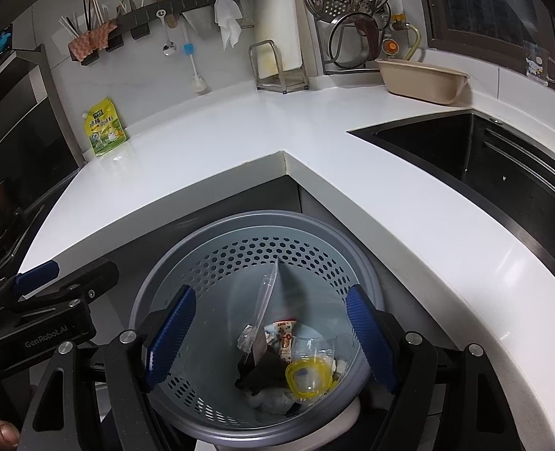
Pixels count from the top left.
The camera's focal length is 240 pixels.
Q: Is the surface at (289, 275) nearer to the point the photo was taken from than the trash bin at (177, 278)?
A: no
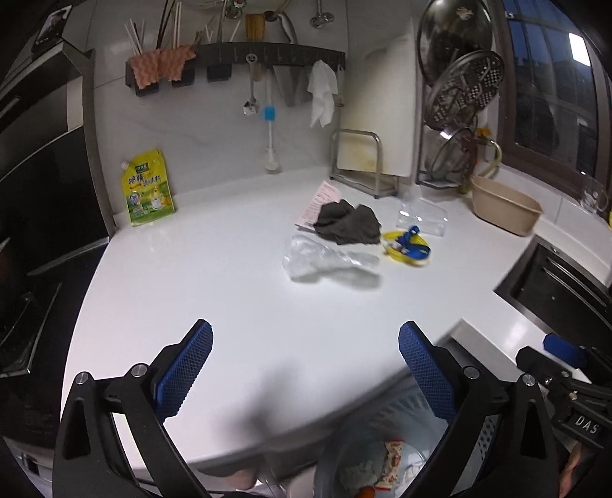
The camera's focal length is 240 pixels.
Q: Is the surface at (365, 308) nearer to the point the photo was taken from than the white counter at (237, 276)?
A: yes
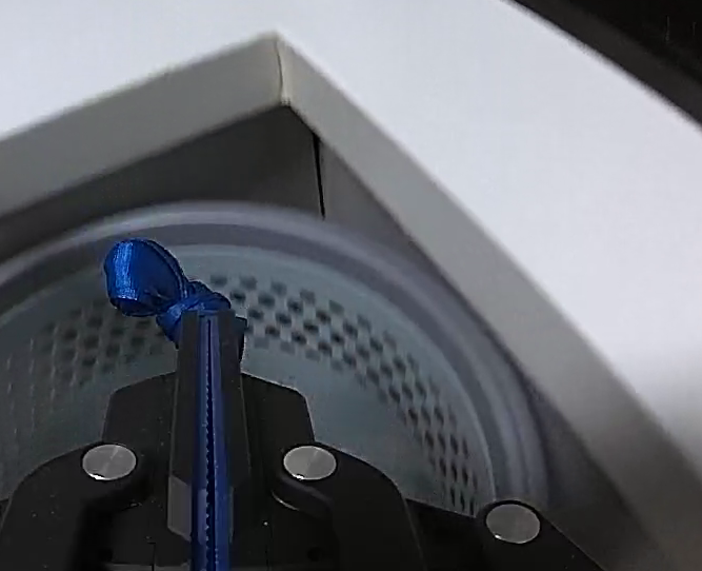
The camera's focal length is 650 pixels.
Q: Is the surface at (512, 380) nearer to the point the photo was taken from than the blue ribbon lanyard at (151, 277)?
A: no
